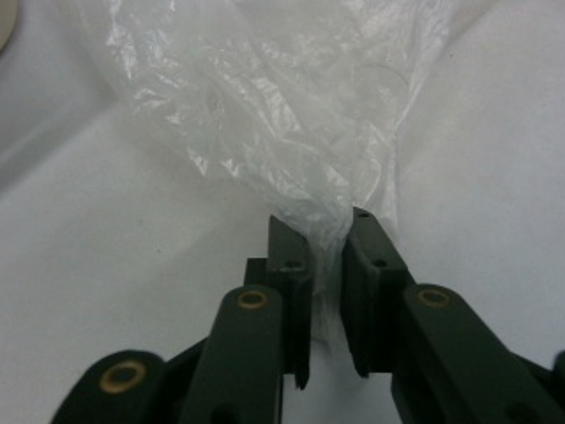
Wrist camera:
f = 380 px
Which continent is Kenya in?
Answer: Kenya is in Africa.
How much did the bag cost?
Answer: Can't tell from the photo.
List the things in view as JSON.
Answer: ["clear plastic bag", "black gripper", "white surface", "partly visible pale rounded object"]
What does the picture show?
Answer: A black two-fingered gripper is pinching a crinkled, see-through plastic bag above a white surface.
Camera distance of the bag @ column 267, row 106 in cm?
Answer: 10.1
